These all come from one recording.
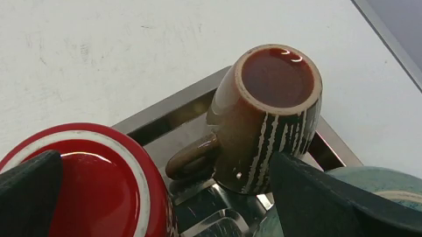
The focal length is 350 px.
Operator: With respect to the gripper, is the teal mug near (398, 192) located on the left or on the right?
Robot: right
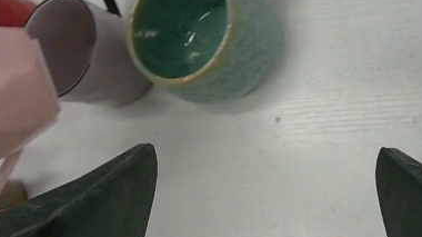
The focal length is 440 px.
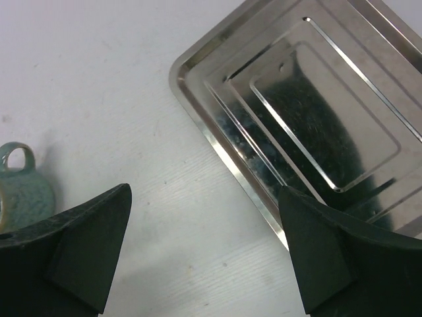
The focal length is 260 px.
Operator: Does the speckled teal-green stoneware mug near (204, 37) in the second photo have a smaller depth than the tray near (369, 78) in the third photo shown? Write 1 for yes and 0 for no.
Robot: 0
